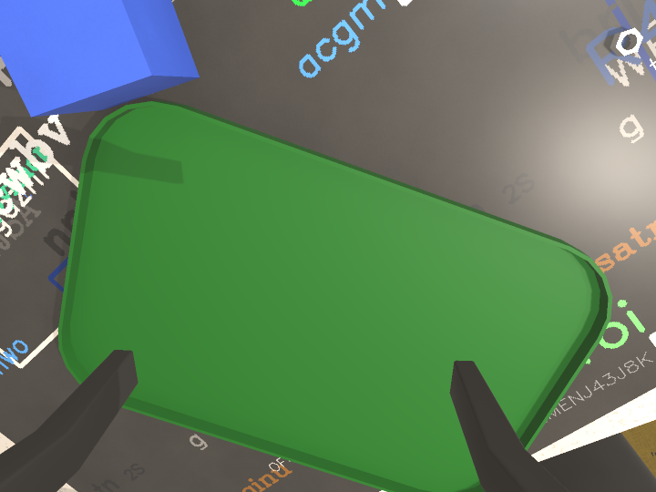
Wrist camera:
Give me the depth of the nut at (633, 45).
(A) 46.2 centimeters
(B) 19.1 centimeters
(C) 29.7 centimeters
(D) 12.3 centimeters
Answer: B
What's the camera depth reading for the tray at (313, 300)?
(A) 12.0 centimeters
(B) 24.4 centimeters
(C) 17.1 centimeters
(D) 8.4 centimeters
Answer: B
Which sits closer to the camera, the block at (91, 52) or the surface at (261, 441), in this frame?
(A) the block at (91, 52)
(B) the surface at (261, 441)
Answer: A
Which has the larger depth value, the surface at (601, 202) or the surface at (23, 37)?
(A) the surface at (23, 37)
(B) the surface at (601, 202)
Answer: B
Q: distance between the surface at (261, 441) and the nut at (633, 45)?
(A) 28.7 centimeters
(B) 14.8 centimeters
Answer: A
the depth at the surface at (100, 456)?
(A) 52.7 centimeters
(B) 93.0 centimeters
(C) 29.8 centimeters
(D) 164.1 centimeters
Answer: C
